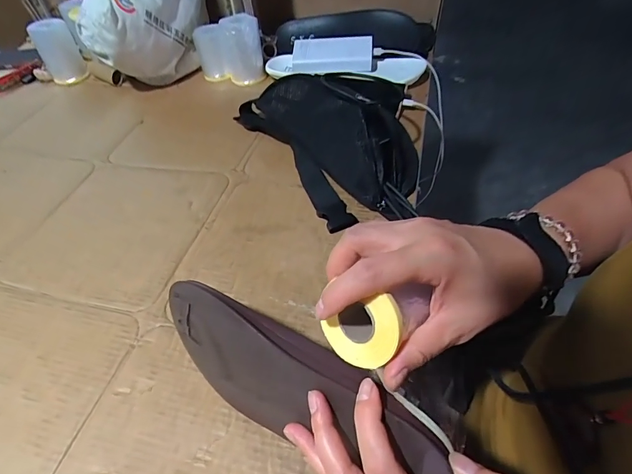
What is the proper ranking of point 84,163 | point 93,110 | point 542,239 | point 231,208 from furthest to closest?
point 93,110 → point 84,163 → point 231,208 → point 542,239

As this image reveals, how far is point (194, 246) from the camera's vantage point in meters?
0.441

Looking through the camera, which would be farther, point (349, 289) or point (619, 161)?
point (619, 161)

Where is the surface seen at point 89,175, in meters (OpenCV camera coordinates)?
(-0.359, -0.097, 0.572)

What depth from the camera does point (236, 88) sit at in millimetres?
710

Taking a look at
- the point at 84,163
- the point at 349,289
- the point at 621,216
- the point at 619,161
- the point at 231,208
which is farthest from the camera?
the point at 84,163

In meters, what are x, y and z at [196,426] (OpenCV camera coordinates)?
(-0.104, 0.164, 0.309)

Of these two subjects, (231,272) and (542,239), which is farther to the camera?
(231,272)

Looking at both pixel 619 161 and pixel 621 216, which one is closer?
pixel 621 216

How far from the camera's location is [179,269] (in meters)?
0.419

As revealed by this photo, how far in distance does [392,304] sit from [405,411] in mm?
65

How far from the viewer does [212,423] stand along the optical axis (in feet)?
1.018

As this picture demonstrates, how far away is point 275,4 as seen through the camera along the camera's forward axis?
2.809 feet

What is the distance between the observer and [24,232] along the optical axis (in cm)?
49.1

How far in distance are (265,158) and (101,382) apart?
0.362m

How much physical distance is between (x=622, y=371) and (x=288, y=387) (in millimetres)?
209

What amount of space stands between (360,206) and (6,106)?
0.756m

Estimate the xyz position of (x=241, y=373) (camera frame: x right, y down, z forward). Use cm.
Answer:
(-6.0, 10.9, 28.9)

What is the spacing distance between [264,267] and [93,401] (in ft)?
0.683

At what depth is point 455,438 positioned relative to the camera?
40.1 centimetres

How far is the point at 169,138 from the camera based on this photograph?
23.56 inches

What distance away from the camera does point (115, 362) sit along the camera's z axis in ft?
1.144

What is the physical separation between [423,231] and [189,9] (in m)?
0.744
